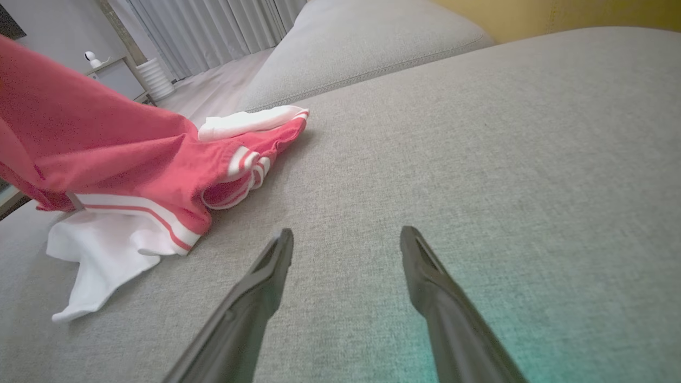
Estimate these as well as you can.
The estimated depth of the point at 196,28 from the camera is 328.4 cm.
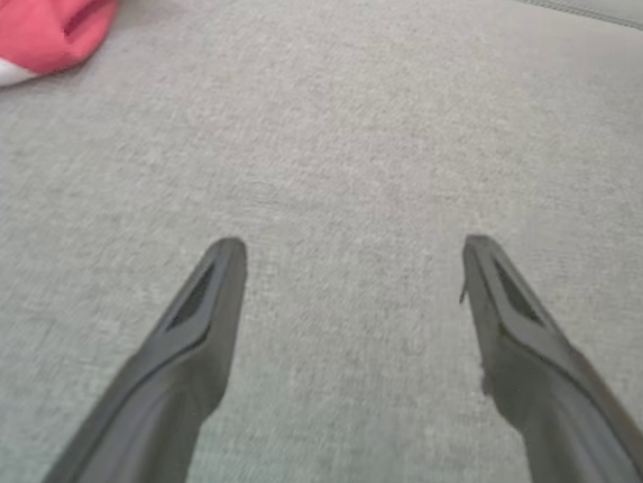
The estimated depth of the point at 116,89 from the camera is 21.4 cm.
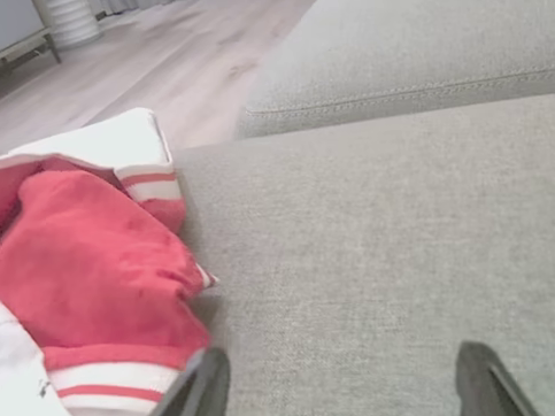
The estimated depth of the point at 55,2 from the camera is 323.9 cm.
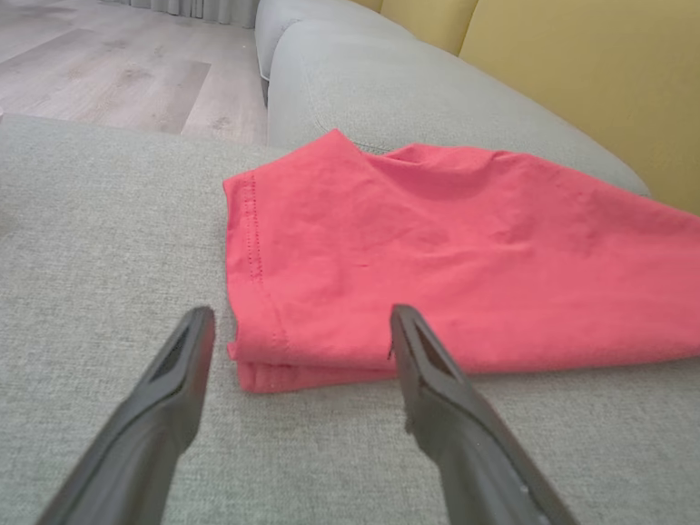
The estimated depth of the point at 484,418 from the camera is 7.6 cm.
